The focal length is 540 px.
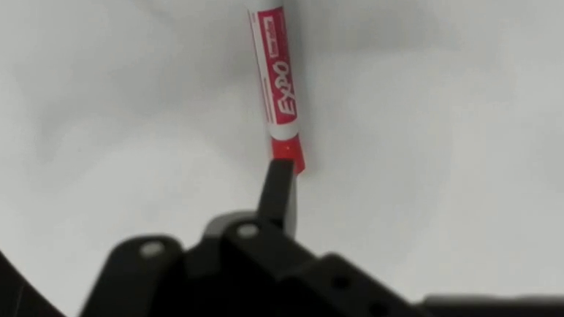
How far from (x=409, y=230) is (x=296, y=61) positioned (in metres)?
0.15

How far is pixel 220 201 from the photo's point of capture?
36.1 cm

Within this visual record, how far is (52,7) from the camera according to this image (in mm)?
297

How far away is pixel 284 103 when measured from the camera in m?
0.30

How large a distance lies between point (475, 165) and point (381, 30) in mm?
113

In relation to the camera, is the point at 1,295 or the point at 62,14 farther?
the point at 1,295

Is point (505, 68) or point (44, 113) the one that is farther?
point (44, 113)

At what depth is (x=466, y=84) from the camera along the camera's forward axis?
311 mm

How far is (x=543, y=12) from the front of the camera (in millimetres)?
287

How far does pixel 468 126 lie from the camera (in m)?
0.33

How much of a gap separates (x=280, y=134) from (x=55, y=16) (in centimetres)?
13.8

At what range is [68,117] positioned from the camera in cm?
33.2

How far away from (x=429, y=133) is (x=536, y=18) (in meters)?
0.09

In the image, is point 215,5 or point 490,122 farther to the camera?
point 490,122

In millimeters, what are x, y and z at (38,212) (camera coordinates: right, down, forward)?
(-156, 34, 368)

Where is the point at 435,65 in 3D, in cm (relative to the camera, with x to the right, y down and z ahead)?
(9.0, -5.5, 30.6)

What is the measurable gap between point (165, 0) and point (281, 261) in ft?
0.73

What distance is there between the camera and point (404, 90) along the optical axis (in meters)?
0.32

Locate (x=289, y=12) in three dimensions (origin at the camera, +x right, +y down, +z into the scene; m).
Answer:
(0.004, -0.081, 0.292)

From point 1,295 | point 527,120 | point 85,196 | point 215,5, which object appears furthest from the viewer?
point 1,295

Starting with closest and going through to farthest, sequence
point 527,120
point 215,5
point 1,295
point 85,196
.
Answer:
point 215,5 → point 527,120 → point 85,196 → point 1,295

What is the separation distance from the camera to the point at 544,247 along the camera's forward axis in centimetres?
37.5

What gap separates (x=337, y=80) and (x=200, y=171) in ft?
0.35
